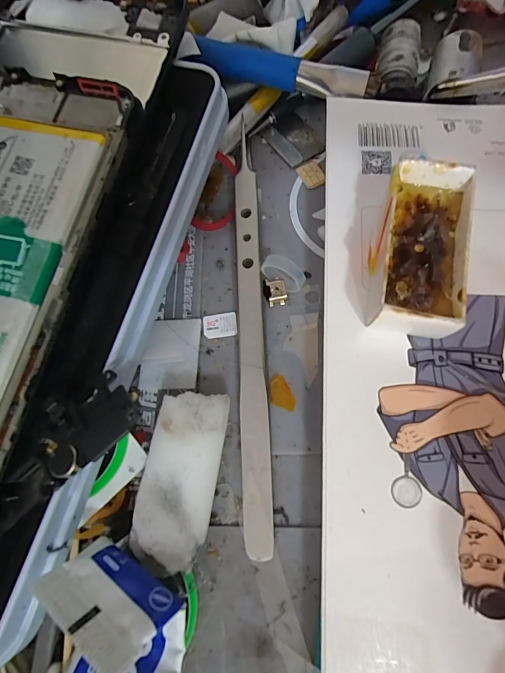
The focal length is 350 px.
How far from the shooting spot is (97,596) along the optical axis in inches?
3.18

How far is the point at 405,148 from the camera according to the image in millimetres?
124

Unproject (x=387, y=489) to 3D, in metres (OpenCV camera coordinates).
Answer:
(0.035, 0.040, 0.092)

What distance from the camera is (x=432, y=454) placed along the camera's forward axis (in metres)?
0.093

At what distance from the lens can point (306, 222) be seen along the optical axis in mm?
139

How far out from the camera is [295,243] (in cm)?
13.6

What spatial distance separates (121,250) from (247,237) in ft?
0.142

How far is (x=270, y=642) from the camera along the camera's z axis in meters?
0.094

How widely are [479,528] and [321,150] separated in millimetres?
144

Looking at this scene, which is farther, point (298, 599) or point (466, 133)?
point (466, 133)

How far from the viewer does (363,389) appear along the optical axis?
0.328ft

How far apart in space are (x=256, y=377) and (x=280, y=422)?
0.017 meters

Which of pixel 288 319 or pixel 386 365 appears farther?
pixel 288 319

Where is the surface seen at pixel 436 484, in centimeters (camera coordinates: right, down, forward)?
(4.8, 3.8, 9.1)

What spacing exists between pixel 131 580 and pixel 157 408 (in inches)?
1.99

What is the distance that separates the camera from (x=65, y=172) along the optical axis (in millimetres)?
104

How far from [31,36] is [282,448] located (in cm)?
18.0

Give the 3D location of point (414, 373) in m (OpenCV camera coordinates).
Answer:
(0.046, 0.011, 0.101)

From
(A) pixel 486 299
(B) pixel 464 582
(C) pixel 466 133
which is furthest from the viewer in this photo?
(C) pixel 466 133

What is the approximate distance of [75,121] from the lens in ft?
0.374

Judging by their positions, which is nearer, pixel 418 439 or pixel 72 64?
pixel 418 439

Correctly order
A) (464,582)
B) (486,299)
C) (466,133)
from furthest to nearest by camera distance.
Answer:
(466,133)
(486,299)
(464,582)

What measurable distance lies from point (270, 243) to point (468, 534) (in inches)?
4.33
